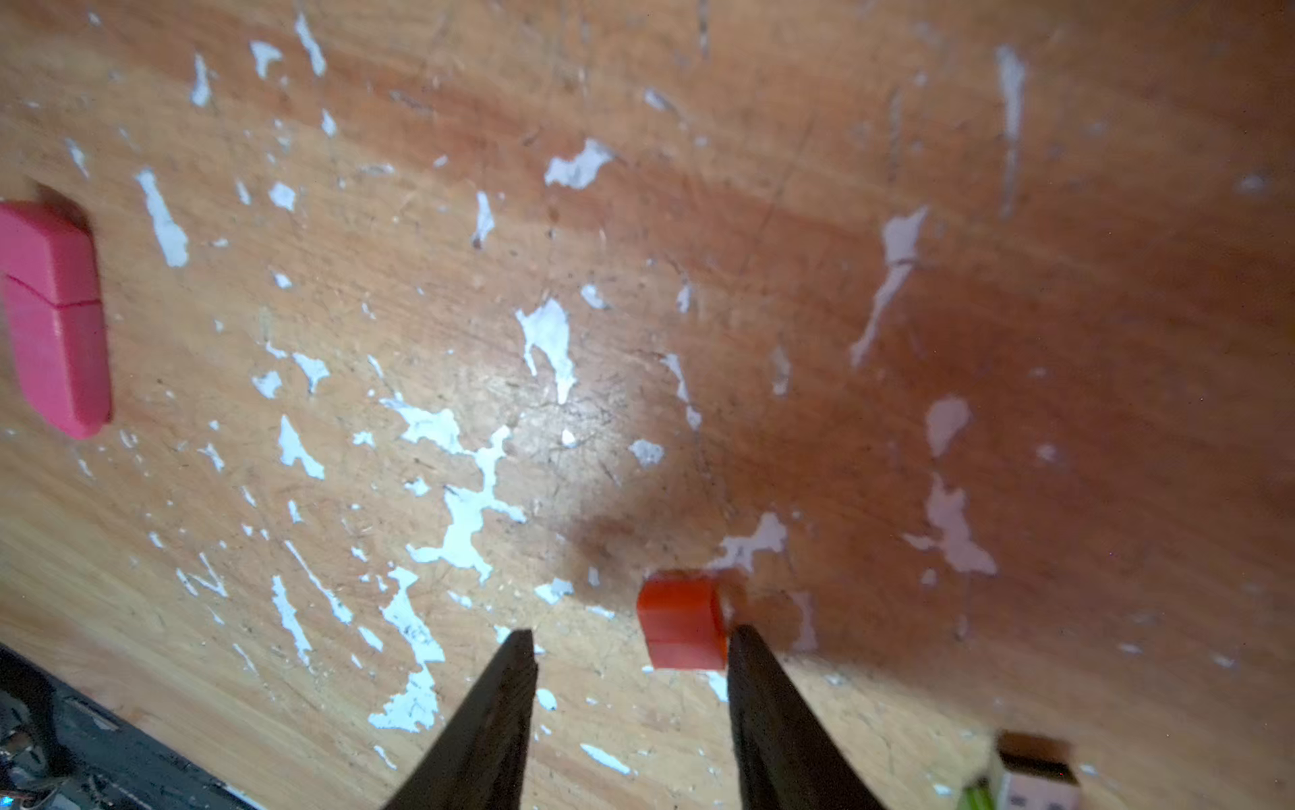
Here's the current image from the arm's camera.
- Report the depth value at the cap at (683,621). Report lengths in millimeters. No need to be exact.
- 95 mm
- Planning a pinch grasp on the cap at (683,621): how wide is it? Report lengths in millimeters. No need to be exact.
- 18 mm
